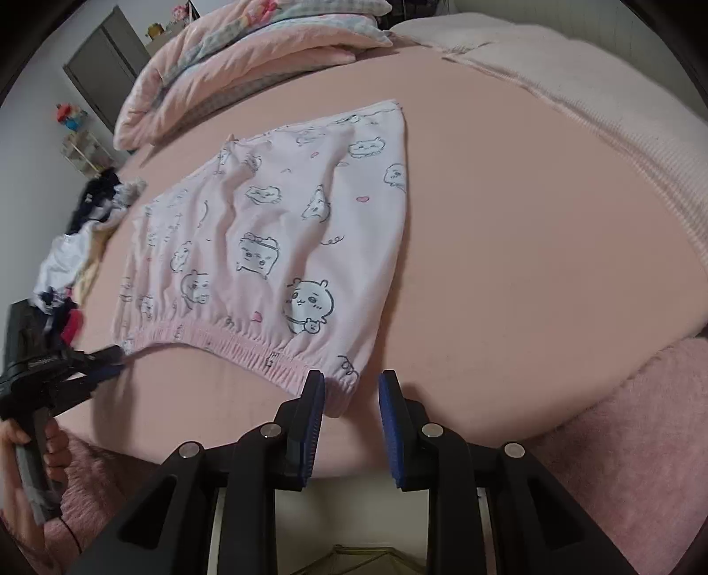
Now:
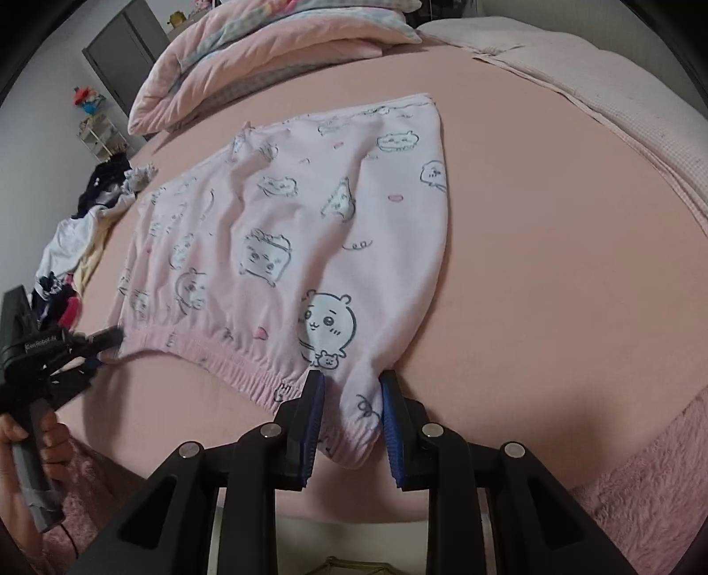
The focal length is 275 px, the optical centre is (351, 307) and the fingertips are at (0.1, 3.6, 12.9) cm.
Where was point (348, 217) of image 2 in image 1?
[324, 218]
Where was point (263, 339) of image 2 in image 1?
[259, 321]
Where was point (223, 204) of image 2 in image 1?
[217, 213]
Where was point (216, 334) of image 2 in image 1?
[219, 322]
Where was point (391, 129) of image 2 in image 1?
[361, 137]
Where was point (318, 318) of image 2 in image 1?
[304, 297]
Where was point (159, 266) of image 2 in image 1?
[162, 271]
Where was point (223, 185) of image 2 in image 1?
[215, 196]
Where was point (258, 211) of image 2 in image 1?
[248, 217]
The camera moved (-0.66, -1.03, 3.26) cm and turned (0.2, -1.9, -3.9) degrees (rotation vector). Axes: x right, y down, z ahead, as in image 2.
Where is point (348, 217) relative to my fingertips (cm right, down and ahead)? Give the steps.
Match in image 1: (324, 218)
Lens distortion: small
Corrected for the turn = (324, 218) rotated by (-0.2, 1.9, 3.9) degrees = (339, 218)
Parallax in x = 339 − 348 = -9 px, too small to triangulate
Depth ≈ 15.7 cm
Right of the camera ≈ -0.2 cm
Down from the camera ≈ -5.3 cm
From the fingertips = (right, down, depth) − fingertips = (-0.2, -5.3, 15.7) − (0.1, 3.6, 12.9) = (-0.3, -8.9, 2.8) cm
Between the fingers? no
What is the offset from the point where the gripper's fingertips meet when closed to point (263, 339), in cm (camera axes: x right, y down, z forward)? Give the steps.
Match in image 1: (259, 321)
Lens distortion: small
Corrected for the turn = (259, 321) rotated by (-0.2, 1.9, 3.9) degrees = (268, 316)
Parallax in y = 316 − 339 = -23 px
Pixels from centre = 316 − 307 = 9 px
Depth = (focal length × move down − pixels from centre × move ahead) / parallax = (275 × (-1.03) − 9 × 3.26) / (-23) = (-283.25 − 29.34) / (-23) = -312.59 / (-23) = 13.6 cm
Right of the camera ≈ -4.6 cm
Down from the camera ≈ 1.6 cm
From the fingertips = (right, down, depth) − fingertips = (-4.6, 1.6, 13.6) − (0.1, 3.6, 12.9) = (-4.7, -2.0, 0.7) cm
Between the fingers? maybe
